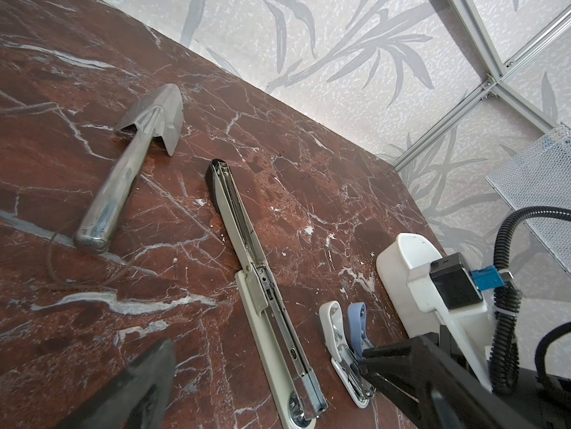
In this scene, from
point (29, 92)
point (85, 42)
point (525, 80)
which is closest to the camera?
point (29, 92)

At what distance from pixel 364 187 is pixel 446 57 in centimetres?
43.0

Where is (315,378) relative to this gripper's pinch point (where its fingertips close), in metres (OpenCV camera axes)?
(0.025, 0.088, 0.122)

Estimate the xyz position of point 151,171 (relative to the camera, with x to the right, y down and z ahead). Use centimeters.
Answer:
(-15.3, -4.6, 27.9)

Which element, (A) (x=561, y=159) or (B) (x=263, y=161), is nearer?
(B) (x=263, y=161)

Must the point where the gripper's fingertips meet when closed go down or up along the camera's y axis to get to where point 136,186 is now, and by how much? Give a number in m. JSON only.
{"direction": "up", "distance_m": 0.078}

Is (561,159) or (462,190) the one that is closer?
(561,159)

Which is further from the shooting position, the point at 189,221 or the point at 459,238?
the point at 459,238

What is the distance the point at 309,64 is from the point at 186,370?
24.90 inches

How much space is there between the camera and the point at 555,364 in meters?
0.557

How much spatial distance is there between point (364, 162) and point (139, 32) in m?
0.593

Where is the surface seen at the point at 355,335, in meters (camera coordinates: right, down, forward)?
(0.084, 0.135, 0.286)

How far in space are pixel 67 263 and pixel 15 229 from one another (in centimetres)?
4.1

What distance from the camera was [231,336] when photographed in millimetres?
229

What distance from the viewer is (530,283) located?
61.0cm

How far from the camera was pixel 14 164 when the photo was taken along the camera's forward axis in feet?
0.676

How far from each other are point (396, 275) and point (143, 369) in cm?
39.2

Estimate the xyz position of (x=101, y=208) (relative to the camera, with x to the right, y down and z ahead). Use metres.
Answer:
(-0.149, -0.004, 0.199)

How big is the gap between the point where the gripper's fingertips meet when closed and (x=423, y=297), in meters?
0.152

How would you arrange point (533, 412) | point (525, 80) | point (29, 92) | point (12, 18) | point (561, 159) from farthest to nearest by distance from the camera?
1. point (525, 80)
2. point (561, 159)
3. point (12, 18)
4. point (29, 92)
5. point (533, 412)

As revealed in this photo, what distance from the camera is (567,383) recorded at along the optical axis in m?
0.172

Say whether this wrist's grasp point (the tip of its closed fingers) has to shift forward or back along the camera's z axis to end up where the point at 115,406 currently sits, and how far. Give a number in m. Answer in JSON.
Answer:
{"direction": "back", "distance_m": 0.027}

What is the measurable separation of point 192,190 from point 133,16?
1.228 ft

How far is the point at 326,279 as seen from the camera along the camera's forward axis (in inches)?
13.73

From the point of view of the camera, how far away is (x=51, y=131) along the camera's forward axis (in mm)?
239

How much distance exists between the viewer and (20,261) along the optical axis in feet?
0.577

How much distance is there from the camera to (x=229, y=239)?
11.43 inches
